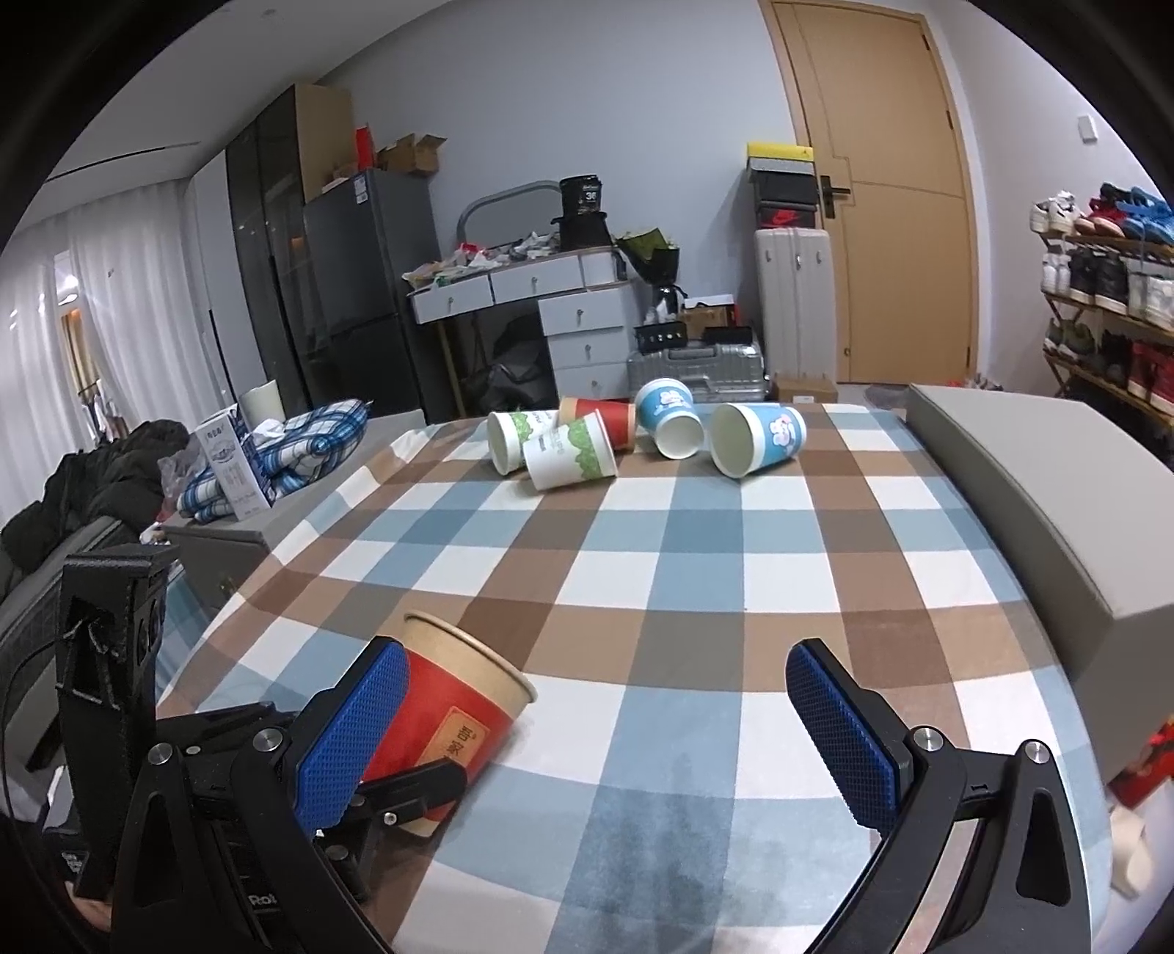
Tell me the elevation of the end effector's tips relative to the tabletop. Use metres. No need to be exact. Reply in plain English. I'd estimate 0.11 meters.
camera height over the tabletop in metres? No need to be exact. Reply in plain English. It's 0.20 meters up.
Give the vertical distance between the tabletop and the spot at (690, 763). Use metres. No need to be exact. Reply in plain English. Its height is 0.00 meters.
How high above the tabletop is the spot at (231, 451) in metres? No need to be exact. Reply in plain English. It's 0.13 meters up.
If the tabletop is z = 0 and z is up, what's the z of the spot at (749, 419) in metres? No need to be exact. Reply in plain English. It's 0.06 meters up.
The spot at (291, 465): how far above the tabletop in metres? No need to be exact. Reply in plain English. It's 0.07 meters up.
